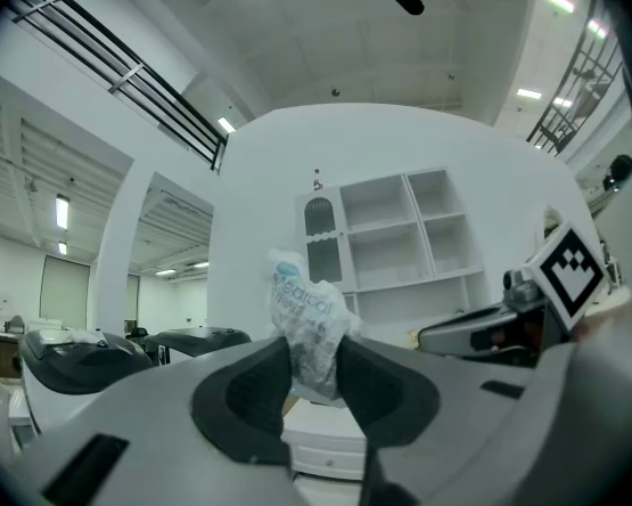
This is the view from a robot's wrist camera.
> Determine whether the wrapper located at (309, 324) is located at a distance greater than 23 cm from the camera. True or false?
false
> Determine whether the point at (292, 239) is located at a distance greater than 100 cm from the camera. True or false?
true
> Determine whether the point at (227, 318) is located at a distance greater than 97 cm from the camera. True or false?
true
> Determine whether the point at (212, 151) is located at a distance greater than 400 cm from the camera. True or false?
false
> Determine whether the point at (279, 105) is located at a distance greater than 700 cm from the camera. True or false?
false
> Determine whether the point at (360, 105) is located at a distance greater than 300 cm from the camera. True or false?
false
